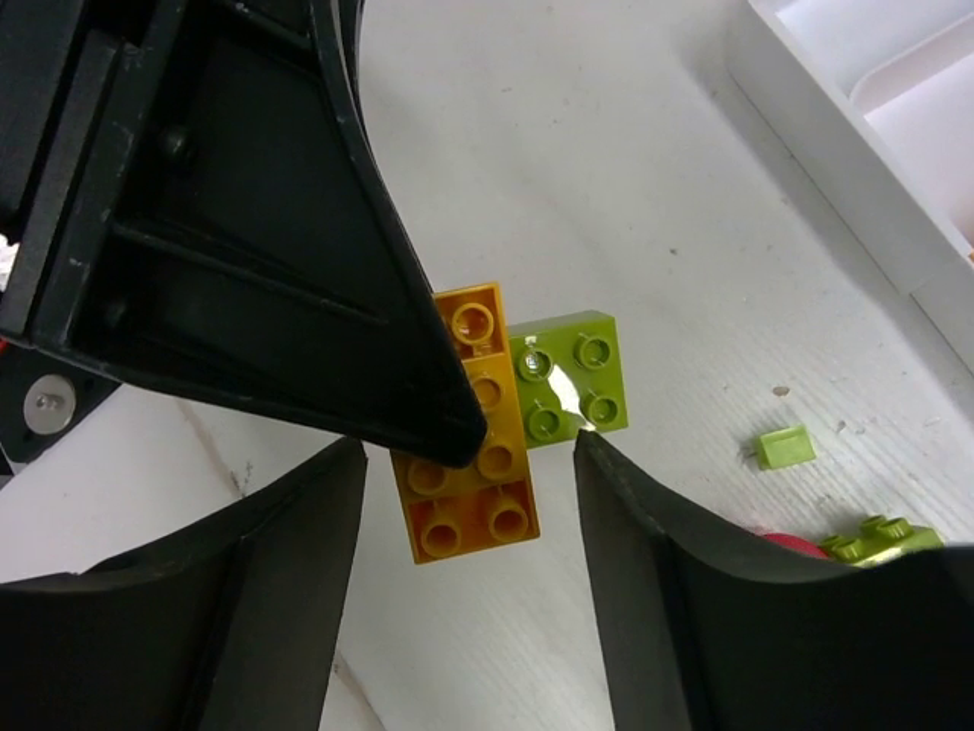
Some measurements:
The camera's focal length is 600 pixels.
[request] Are the fingers to the left of the green brick at x=786, y=448?
[A] No
[B] Yes
[reply] B
[request] Would translating the green lego at x=884, y=539 in the image's +x direction increase its horizontal distance from the gripper?
[A] No
[B] Yes
[reply] B
